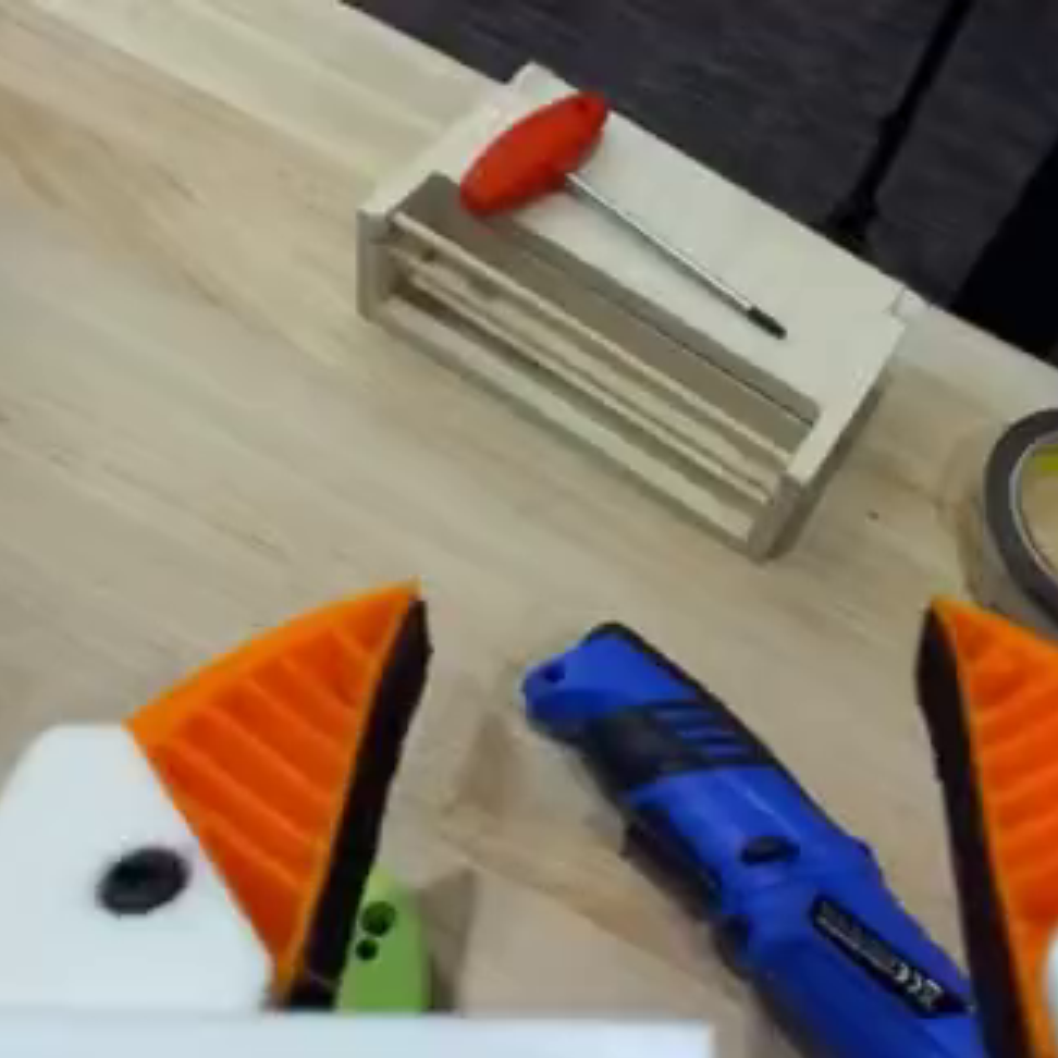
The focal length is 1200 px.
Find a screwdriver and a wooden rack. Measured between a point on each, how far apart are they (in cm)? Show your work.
Screwdriver: at (778, 880), depth: about 34.4 cm
Wooden rack: at (635, 311), depth: about 42.6 cm
Difference in the image plane: about 18.6 cm
Depth difference = 42.6 - 34.4 = 8.2 cm
Distance = sqrt(difference in the image plane^2 + depth difference^2) = sqrt(18.6^2 + 8.2^2) = 20.3 cm
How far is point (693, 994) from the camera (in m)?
0.362
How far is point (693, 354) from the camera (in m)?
0.425
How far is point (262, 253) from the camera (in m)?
0.463
